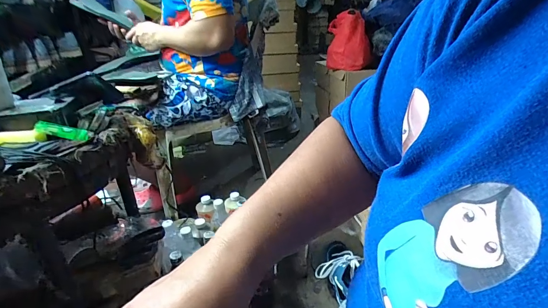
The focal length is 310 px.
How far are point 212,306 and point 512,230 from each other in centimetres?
17.8

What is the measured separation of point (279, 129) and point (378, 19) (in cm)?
80.8

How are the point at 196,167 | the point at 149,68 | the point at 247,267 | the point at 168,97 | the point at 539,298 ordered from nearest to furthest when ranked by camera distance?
the point at 539,298
the point at 247,267
the point at 168,97
the point at 149,68
the point at 196,167

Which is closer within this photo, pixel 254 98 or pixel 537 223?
pixel 537 223

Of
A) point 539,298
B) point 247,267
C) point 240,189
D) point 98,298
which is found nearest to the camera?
point 539,298

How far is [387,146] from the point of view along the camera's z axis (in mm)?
256

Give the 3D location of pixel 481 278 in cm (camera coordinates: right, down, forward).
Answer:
(8.7, 5.2, 12.9)

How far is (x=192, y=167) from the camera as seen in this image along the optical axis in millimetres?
1632

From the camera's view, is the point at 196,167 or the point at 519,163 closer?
the point at 519,163

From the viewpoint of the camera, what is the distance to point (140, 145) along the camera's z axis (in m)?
0.56

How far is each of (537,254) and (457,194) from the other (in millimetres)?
37

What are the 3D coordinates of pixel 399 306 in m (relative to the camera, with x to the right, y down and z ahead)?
(0.062, 0.076, 0.153)

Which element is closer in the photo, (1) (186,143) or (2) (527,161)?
(2) (527,161)

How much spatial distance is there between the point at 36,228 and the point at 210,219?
2.134 ft

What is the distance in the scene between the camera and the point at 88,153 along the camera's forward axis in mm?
441

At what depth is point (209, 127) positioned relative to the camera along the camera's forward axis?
41.30 inches

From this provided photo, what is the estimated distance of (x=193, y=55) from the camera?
0.94 m

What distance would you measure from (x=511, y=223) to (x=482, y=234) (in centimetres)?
1.2

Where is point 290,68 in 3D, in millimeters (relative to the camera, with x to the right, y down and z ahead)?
(103, -546, 1976)

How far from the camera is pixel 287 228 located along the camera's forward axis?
253mm

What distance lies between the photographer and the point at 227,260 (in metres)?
0.22

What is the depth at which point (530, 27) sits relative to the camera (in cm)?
14.9

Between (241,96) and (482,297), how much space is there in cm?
94.4
